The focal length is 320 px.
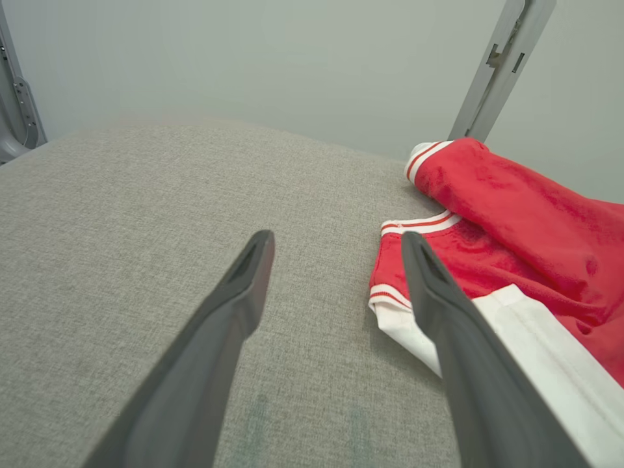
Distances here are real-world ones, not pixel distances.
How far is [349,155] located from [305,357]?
0.882 feet

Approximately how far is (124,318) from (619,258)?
14.88 inches

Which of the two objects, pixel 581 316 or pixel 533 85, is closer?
pixel 581 316

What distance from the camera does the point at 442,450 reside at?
0.495 ft

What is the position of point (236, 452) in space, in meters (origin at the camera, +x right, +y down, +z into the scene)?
(-0.033, 0.097, 0.142)

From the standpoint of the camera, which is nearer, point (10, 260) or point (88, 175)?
point (10, 260)

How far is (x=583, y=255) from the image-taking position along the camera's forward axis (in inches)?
8.73

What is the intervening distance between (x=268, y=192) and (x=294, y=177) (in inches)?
1.53

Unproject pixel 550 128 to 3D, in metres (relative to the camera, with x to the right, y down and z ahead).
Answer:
(0.486, -0.215, 0.599)

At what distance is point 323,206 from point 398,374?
5.96 inches

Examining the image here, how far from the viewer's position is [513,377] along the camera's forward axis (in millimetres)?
59

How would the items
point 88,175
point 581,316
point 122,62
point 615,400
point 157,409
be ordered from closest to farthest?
point 157,409
point 615,400
point 581,316
point 88,175
point 122,62

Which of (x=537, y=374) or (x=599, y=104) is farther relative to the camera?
(x=599, y=104)

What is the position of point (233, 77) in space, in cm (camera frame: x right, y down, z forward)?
(-16.3, -32.7, 65.1)

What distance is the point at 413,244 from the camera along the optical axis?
96mm

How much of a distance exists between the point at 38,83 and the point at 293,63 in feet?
2.032

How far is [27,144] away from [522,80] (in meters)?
1.137

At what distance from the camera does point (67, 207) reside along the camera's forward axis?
23.9 centimetres

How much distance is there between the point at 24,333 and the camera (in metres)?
0.166

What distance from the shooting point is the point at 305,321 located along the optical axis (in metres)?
0.191

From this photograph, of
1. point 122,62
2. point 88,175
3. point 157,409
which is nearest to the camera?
point 157,409

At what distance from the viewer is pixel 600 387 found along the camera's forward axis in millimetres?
152

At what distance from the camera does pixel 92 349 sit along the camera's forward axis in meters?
0.164
